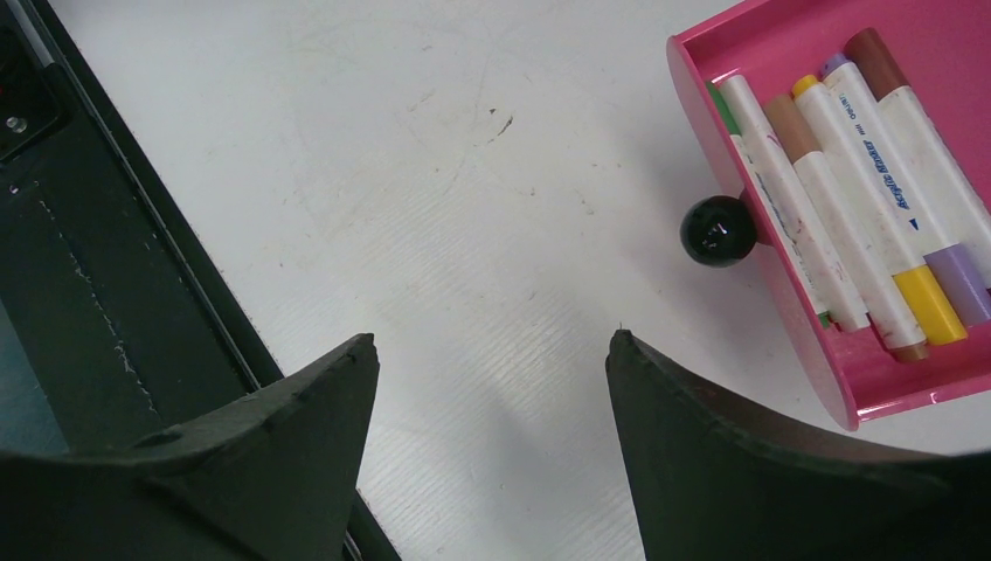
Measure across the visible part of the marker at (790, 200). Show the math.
Physical size: about 12.2 cm
Edges: (728, 80), (857, 330)
Size in pixels = sqrt((857 - 728)^2 + (330 - 80)^2) = 281 px
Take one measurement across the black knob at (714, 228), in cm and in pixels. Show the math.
Physical size: about 2.8 cm
Edges: (701, 201), (732, 263)
Size in pixels = sqrt((732 - 701)^2 + (263 - 201)^2) = 69 px
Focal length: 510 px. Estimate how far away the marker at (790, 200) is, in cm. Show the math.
Depth = focal length * physical size / size in pixels = 510 * 12.2 / 281 = 22.1 cm
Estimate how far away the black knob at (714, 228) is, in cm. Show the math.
Depth = focal length * physical size / size in pixels = 510 * 2.8 / 69 = 20.7 cm
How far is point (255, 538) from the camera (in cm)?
7.3
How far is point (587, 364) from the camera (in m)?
0.32
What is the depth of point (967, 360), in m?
0.19
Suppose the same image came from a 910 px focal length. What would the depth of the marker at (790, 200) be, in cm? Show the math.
Depth = focal length * physical size / size in pixels = 910 * 12.2 / 281 = 39.5 cm
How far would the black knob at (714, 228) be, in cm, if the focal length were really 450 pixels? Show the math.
Depth = focal length * physical size / size in pixels = 450 * 2.8 / 69 = 18.3 cm
